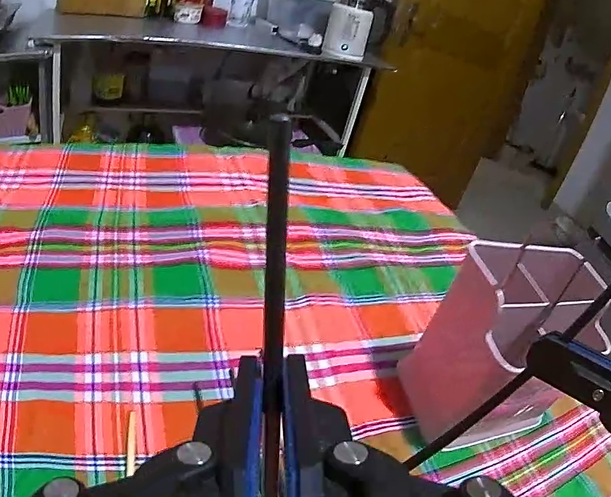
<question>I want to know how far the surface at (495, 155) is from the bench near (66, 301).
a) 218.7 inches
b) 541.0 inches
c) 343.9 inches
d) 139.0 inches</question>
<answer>d) 139.0 inches</answer>
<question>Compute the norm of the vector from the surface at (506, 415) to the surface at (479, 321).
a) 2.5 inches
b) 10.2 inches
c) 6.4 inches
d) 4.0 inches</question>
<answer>d) 4.0 inches</answer>
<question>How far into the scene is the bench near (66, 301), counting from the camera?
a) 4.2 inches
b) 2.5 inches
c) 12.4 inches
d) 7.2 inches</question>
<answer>c) 12.4 inches</answer>
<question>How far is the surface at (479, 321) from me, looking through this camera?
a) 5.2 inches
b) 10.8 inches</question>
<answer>b) 10.8 inches</answer>
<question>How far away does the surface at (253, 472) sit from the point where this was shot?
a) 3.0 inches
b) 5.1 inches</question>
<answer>a) 3.0 inches</answer>
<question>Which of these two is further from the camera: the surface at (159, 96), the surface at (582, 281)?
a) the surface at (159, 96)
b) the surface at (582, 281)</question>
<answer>a) the surface at (159, 96)</answer>
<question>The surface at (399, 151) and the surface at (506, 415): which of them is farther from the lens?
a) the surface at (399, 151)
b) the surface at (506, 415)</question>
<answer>a) the surface at (399, 151)</answer>
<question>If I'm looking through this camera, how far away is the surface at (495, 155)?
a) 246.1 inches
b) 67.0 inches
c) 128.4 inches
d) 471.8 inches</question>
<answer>c) 128.4 inches</answer>
